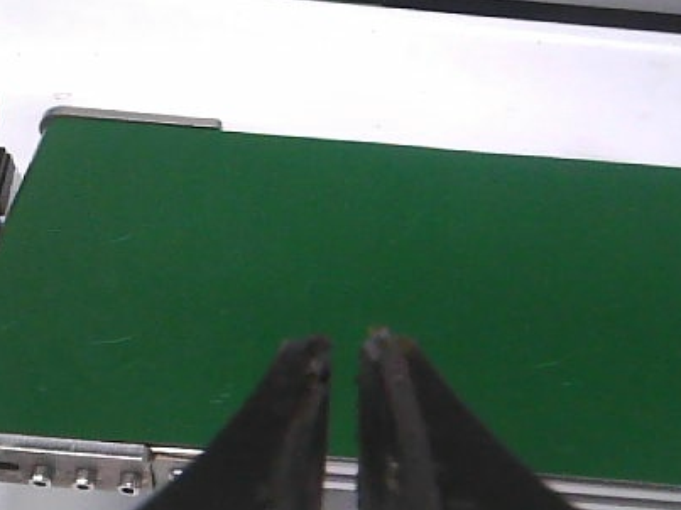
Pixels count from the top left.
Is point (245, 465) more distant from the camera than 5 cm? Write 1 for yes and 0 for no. 1
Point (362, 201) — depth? 34.6 cm
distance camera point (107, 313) 30.5 cm
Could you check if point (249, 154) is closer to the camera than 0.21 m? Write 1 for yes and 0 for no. 0
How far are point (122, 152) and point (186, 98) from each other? 13.1 cm
